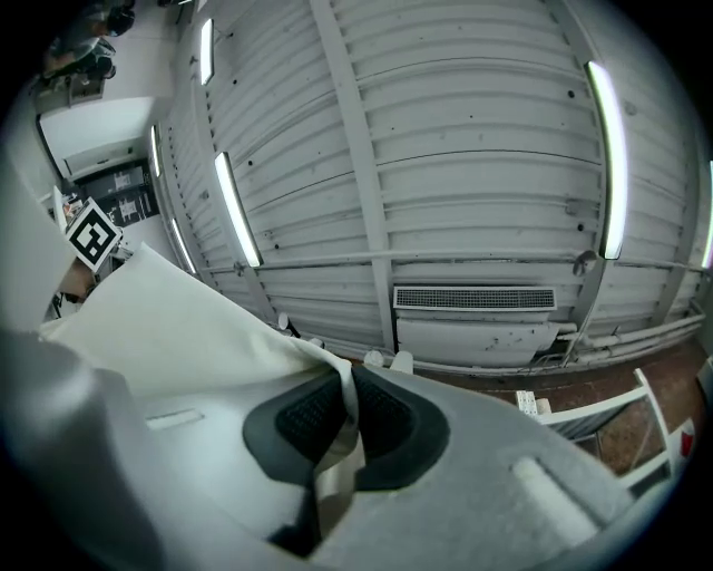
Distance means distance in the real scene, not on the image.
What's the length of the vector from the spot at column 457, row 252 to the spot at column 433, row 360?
Straight line: 97.0 centimeters.
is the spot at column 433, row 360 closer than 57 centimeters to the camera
No.
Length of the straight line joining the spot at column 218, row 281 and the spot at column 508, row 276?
Close to 467.6 centimeters.
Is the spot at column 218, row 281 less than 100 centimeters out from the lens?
No.
